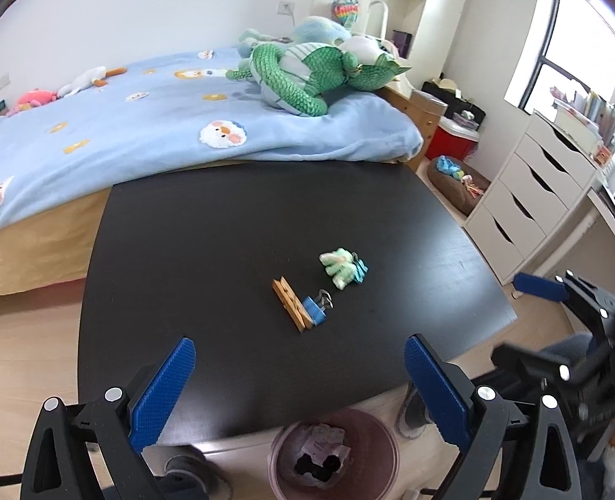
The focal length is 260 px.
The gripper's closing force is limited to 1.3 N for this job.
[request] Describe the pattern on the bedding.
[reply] Cartoon animal faces and small orange shapes
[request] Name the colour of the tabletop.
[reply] Black
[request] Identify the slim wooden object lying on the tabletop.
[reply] It is a wooden clothespin.
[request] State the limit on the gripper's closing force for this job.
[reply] The gripper's closing force is limited to 1.3 N.
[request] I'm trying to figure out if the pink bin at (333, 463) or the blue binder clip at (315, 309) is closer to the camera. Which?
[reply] the blue binder clip
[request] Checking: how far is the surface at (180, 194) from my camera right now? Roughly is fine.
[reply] approx. 35 cm
